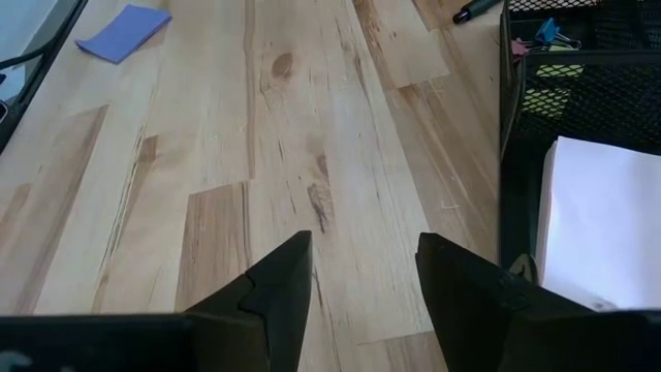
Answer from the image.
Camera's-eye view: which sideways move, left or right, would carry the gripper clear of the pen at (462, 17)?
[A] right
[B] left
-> B
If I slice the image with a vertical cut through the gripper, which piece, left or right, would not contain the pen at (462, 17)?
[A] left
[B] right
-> A
